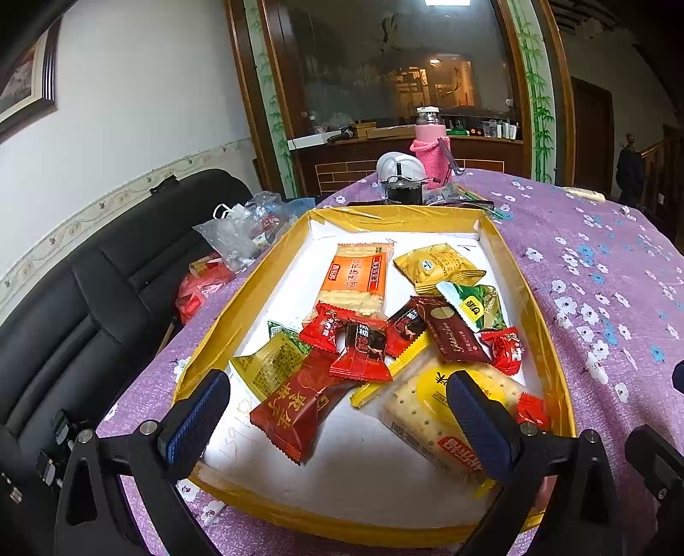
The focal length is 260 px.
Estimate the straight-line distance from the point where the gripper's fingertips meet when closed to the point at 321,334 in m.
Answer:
0.05

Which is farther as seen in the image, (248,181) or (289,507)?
(248,181)

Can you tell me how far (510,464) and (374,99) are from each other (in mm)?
1571

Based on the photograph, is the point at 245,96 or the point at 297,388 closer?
the point at 297,388

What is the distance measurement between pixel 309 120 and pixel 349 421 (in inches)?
64.99

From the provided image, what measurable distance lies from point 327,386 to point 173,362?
16.4 cm

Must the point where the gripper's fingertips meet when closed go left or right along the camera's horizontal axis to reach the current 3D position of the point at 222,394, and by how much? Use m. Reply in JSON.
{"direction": "left", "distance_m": 0.048}

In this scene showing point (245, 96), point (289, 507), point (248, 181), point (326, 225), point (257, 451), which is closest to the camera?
point (289, 507)

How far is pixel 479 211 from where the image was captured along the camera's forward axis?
0.28 meters

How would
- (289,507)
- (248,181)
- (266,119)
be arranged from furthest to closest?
(248,181)
(266,119)
(289,507)

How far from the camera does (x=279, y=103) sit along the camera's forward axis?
1148 millimetres

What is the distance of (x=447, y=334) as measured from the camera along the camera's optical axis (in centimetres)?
15.5

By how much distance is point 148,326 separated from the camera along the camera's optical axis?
2.542 ft

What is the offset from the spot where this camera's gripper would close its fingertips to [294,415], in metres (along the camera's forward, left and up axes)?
(0.002, 0.024, -0.032)

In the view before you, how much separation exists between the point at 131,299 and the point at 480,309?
1.03 m

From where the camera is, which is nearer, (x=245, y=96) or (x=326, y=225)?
(x=326, y=225)

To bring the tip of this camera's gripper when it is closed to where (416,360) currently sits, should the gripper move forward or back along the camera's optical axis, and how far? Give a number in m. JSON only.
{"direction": "forward", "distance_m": 0.029}

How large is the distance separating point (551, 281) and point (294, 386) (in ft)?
0.90

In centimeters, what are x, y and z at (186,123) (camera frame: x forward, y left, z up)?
(108.8, 87.3, 99.0)

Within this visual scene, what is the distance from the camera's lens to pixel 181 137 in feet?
3.58

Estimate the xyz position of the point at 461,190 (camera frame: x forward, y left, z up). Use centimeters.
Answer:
(37.5, -20.5, 17.2)

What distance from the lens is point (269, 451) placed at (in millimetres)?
139

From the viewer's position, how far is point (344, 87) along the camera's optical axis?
1.15 meters

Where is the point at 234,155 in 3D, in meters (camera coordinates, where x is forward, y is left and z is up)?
(1.474, 0.684, 0.927)

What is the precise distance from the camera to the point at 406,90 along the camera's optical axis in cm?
104.1

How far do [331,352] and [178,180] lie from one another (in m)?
1.34

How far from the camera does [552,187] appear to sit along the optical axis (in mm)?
458
